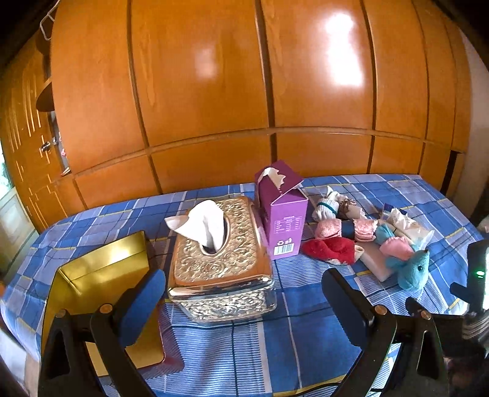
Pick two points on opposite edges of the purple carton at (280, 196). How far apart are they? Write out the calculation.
Physical size ≈ 16.4 cm
Opposite edges: (273, 162), (294, 254)
Size in the image = √((294 - 273)² + (254 - 162)²) = 94 px
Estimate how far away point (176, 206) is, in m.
0.50
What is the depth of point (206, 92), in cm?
43.0
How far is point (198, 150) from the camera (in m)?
0.53
